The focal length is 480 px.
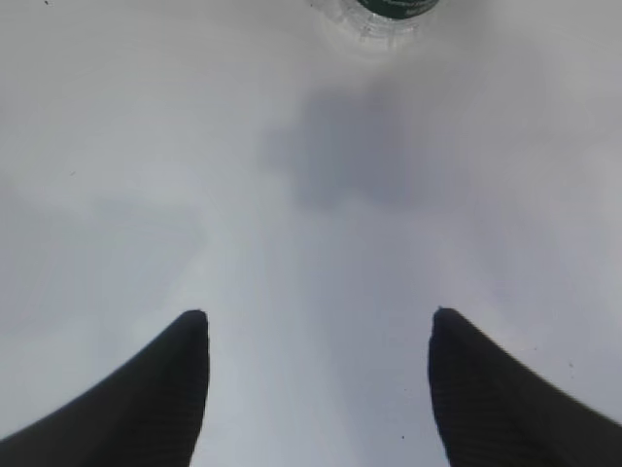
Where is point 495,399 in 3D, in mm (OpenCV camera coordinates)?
(31, 31, 82)

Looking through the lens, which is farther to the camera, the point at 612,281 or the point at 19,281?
the point at 612,281

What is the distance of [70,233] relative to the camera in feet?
0.734

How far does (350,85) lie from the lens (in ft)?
0.789

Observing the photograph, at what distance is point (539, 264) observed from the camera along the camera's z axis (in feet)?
0.817

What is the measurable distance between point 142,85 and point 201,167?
0.048 metres

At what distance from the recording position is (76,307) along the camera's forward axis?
0.731ft

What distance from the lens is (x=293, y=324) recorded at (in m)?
0.234

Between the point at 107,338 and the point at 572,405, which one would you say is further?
the point at 107,338

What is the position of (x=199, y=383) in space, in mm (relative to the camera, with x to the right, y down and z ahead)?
(-25, 38, 110)

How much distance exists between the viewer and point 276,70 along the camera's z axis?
23.7 cm

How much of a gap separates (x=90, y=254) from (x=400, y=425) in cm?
17.1

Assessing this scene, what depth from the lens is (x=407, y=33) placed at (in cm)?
24.3

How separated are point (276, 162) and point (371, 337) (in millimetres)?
98

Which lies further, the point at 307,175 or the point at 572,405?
the point at 307,175

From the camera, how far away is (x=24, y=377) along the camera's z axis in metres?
0.220

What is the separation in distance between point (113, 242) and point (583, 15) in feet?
0.876
